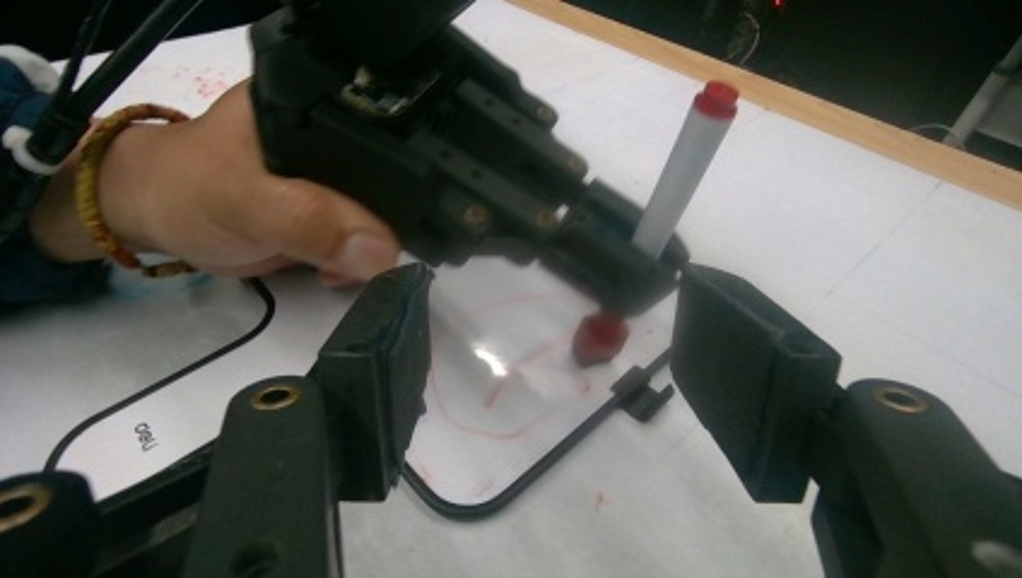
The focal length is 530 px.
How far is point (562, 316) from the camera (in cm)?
23.1
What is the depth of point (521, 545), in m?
0.166
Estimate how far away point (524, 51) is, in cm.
45.0
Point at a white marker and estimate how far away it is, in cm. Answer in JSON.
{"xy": [712, 114], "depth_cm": 13.0}
